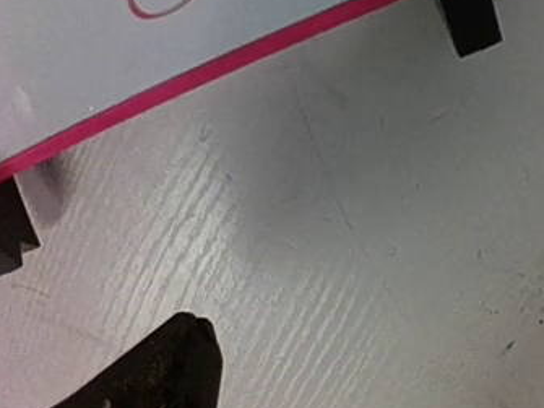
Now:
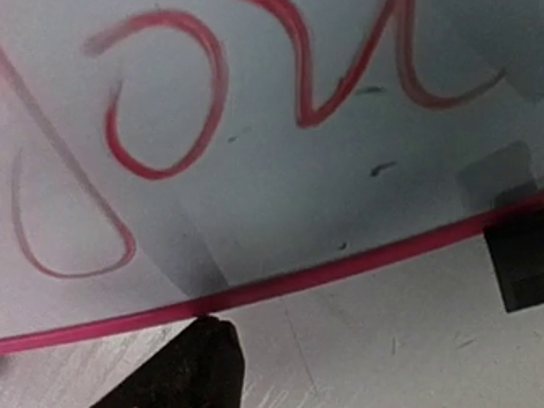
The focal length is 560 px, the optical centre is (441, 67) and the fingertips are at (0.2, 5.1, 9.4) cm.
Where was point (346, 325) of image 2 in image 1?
[343, 106]
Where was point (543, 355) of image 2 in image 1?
[501, 125]
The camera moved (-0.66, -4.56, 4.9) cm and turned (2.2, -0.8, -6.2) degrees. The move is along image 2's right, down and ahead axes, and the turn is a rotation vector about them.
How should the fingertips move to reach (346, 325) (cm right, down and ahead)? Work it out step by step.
Match in image 1: (343, 106)
Lens distortion: too large to triangulate
Depth by eye ≈ 12.1 cm
Right of the camera ≈ -2.2 cm
Down from the camera ≈ 6.1 cm
From the fingertips = (right, down, depth) − fingertips = (-2.2, 6.1, 12.1) − (0.2, 5.1, 9.4) = (-2.4, 1.0, 2.7) cm
Is that point where the fingertips would close? no
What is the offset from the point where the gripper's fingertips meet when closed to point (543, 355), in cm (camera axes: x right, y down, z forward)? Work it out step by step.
Match in image 1: (501, 125)
Lens distortion: too large to triangulate
Depth by eye ≈ 13.0 cm
Right of the camera ≈ 2.6 cm
Down from the camera ≈ 7.4 cm
From the fingertips = (right, down, depth) − fingertips = (2.6, 7.4, 13.0) − (0.2, 5.1, 9.4) = (2.4, 2.3, 3.6) cm
Is that point where the fingertips would close? no
